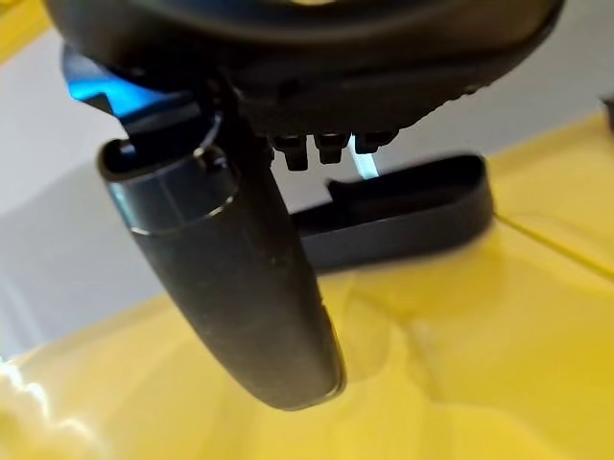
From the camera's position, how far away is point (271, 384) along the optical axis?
0.09 m

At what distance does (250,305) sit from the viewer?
0.239ft

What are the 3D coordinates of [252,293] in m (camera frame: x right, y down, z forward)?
(-0.013, 0.014, 0.072)

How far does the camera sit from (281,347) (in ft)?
0.27

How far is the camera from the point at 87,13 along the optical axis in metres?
0.04

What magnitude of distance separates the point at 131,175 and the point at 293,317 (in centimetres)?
5.1

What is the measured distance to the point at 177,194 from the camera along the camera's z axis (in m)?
0.06

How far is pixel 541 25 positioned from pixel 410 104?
2.2 cm

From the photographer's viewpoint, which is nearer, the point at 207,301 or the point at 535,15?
the point at 535,15

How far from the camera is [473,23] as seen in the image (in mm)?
42

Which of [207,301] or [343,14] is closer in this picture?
[343,14]

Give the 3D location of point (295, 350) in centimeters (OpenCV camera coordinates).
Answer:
(-0.4, 3.3, 8.5)

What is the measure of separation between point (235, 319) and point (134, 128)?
48 millimetres

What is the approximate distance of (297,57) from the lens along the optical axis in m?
0.05

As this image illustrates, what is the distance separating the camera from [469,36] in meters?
0.04

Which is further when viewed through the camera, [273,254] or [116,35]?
[273,254]

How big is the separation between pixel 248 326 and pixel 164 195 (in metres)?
0.04

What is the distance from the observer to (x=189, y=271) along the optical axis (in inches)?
2.58

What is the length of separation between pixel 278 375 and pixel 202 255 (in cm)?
4.8

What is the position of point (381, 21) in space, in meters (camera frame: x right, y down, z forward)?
(0.011, -0.032, 0.043)

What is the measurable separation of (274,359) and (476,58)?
83mm
